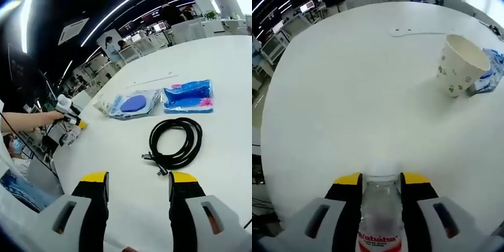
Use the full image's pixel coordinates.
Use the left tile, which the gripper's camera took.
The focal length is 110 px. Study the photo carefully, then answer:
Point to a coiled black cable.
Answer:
(175, 142)

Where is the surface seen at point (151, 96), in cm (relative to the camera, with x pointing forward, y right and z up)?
(33.8, 7.9, 9.5)

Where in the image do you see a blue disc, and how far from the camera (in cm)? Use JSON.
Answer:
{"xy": [131, 103], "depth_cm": 38.7}

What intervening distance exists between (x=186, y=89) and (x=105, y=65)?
15.535ft

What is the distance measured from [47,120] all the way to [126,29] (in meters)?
3.708

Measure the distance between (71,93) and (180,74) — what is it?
558.7cm

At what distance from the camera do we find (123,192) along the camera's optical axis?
0.199 m

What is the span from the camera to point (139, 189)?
0.183m

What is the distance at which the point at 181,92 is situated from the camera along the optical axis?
24.1 cm

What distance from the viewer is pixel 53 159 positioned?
0.615m

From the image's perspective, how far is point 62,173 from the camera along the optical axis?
41.3 centimetres

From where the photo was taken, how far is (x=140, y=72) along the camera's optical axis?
0.629 m

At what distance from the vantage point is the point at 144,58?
870 millimetres

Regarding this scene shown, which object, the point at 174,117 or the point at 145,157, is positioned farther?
the point at 174,117

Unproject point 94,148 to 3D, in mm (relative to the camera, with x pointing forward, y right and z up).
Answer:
(373, -112, -78)

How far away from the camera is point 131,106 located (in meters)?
0.375

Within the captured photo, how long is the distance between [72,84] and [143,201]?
580.1 cm

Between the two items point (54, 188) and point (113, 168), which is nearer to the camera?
point (113, 168)

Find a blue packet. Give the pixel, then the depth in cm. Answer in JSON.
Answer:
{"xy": [189, 96], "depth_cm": 23.4}

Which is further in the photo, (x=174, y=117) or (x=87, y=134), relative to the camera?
(x=87, y=134)
